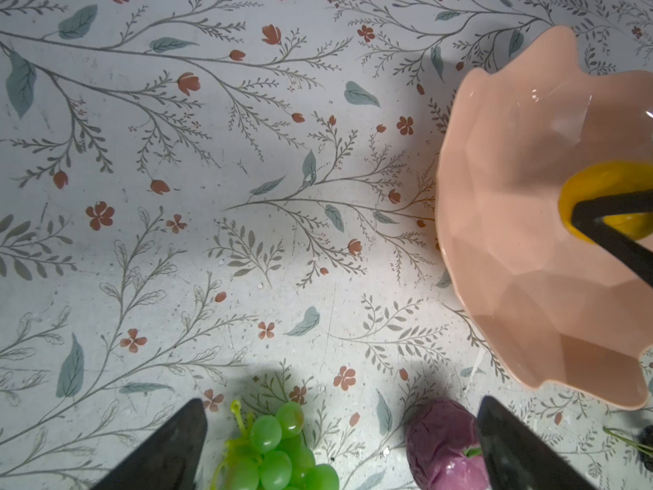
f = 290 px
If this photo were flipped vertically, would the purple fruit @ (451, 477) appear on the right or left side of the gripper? right
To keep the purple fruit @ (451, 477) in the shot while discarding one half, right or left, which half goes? left
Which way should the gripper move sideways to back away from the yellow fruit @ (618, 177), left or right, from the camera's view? left
